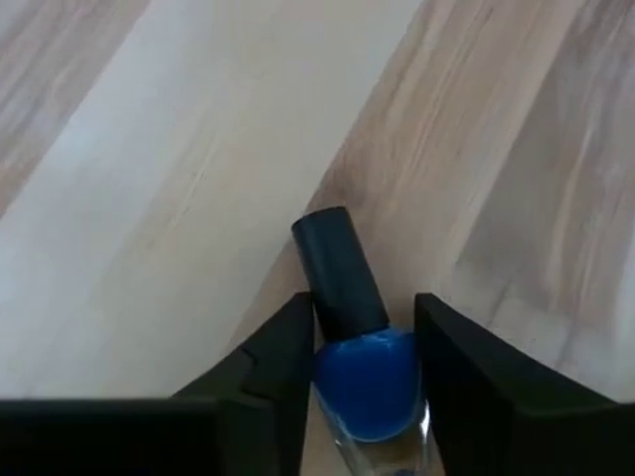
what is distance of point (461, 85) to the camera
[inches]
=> About 5.0 inches.
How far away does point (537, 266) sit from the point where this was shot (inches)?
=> About 4.4 inches.
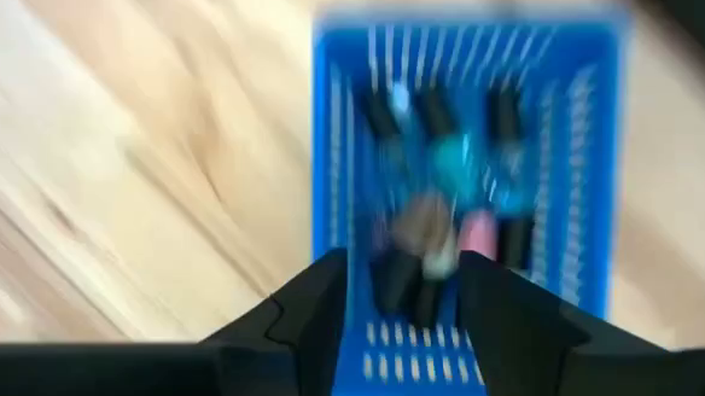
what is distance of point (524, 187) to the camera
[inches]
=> About 7.4 inches.
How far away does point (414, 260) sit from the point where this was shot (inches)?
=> About 7.2 inches.
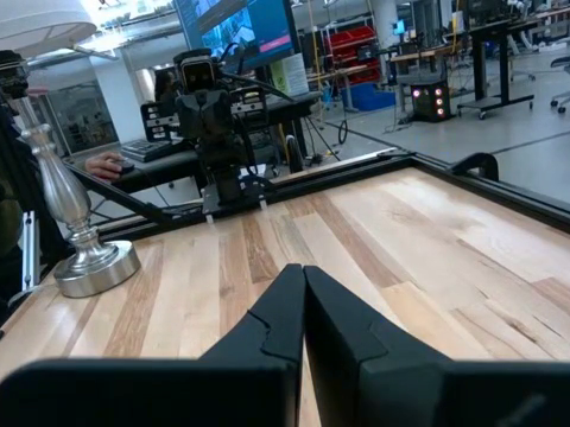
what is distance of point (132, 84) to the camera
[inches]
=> About 186.1 inches.
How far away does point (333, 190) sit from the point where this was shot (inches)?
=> About 30.6 inches.
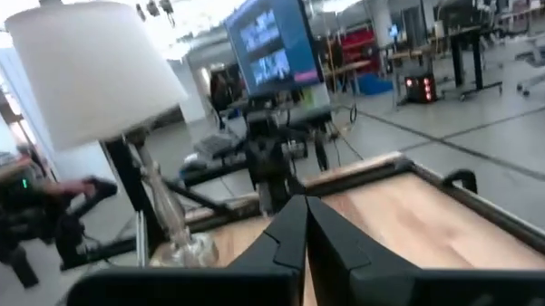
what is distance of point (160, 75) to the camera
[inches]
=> About 20.3 inches.
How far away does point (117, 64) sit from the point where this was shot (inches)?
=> About 19.0 inches.
